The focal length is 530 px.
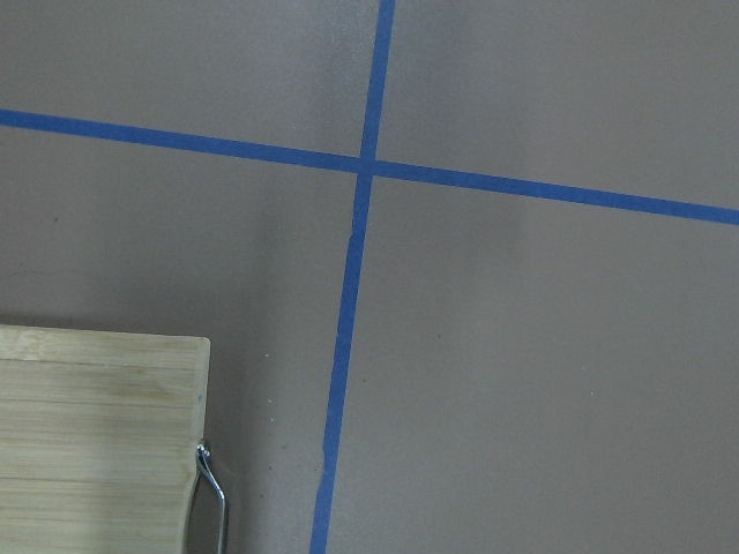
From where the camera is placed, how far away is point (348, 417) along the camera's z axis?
344 millimetres

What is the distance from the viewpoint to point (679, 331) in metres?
0.37

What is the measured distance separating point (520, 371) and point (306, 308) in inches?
5.83

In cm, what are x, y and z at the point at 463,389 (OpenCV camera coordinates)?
(6.2, 7.6, 35.2)

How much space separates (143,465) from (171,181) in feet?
0.57

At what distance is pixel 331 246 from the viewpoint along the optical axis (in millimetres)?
349

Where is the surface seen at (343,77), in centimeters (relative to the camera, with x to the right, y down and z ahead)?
(-1.8, -13.2, 35.5)

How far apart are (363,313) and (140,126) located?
0.19 metres

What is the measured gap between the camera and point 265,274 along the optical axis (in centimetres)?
34.4

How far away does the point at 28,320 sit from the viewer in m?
0.33

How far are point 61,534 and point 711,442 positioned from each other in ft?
1.38

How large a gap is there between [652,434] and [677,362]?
0.170 feet

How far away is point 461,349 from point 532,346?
4.9cm

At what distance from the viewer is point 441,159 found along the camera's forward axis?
0.36 metres

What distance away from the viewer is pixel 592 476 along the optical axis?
14.05 inches

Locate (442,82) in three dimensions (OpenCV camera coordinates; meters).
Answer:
(0.050, -0.131, 0.361)

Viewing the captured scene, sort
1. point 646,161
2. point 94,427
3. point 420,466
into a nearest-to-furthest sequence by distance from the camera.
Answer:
point 94,427, point 420,466, point 646,161

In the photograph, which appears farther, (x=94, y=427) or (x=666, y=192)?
(x=666, y=192)

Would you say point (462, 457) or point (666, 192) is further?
point (666, 192)

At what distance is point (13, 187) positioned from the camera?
33.2 cm

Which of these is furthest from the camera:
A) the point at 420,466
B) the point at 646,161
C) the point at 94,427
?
the point at 646,161

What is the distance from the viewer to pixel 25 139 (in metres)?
0.34

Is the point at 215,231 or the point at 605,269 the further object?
the point at 605,269
